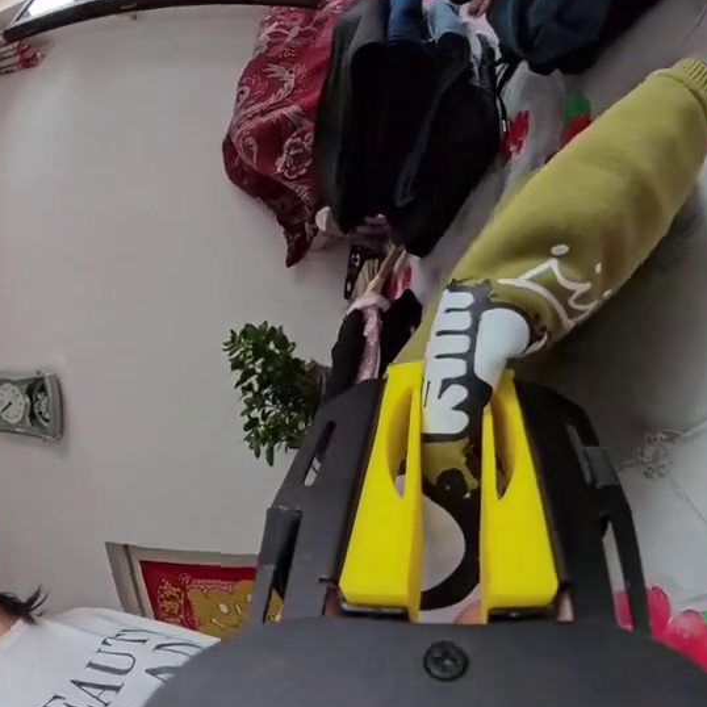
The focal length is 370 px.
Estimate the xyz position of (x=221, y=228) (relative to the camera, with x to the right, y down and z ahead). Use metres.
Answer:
(-0.594, -0.545, 1.546)

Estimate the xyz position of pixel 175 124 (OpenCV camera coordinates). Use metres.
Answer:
(-0.894, -1.076, 1.493)

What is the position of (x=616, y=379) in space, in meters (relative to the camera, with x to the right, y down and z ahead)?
(0.188, 0.017, 0.217)

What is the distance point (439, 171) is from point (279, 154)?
0.840 m

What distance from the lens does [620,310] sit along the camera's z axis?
22.0 centimetres

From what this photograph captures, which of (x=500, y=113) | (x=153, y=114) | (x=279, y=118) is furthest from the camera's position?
(x=153, y=114)

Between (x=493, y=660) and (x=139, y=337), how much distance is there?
174.9 cm

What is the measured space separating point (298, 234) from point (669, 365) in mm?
1508

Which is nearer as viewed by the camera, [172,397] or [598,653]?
[598,653]

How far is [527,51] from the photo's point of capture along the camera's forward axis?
245 millimetres

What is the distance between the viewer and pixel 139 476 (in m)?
1.487

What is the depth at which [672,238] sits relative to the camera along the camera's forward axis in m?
0.175

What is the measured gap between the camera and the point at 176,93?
4.855 feet

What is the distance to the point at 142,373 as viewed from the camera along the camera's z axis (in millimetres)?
1496

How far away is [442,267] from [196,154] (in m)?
1.452

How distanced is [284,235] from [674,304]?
61.75 inches

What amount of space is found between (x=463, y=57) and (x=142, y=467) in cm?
178.4

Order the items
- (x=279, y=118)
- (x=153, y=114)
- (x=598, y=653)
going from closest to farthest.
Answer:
(x=598, y=653)
(x=279, y=118)
(x=153, y=114)

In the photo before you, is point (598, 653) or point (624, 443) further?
point (624, 443)

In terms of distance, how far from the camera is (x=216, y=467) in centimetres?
154.8

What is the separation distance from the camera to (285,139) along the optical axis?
113.8 cm

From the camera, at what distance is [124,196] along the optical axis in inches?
58.17
